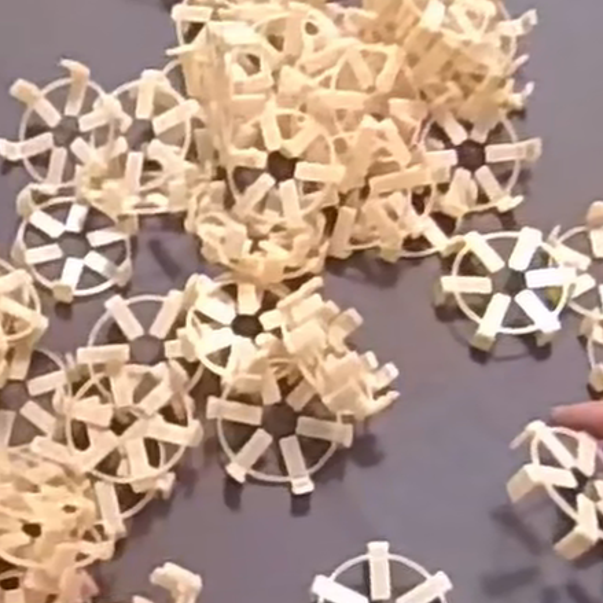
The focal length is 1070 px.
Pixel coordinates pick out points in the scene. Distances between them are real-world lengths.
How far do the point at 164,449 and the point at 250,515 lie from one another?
0.048m

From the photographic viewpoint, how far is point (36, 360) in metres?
0.501

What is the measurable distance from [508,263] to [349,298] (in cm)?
7.9

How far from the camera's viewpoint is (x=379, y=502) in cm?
47.6

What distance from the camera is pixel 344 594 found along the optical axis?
441 millimetres

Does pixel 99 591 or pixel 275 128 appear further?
pixel 275 128

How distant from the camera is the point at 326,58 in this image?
54.1 cm

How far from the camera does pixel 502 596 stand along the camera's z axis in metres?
0.460

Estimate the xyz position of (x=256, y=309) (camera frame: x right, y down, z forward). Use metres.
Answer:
(-0.021, 0.004, 0.503)

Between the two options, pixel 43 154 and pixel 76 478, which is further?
pixel 43 154

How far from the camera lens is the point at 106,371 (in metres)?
0.478

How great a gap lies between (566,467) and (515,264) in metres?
0.122

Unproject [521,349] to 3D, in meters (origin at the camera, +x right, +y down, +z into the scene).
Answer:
(0.105, 0.023, 0.520)

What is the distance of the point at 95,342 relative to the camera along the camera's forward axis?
49.8 cm

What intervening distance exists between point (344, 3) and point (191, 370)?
23.6cm

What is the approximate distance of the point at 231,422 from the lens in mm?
483

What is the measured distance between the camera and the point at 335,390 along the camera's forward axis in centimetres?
45.9

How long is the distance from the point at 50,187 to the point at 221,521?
19.4 cm

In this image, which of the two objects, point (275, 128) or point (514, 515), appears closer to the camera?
point (514, 515)

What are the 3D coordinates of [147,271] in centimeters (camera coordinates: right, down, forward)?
(-7.6, -1.5, 53.2)

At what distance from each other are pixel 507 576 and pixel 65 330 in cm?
23.4
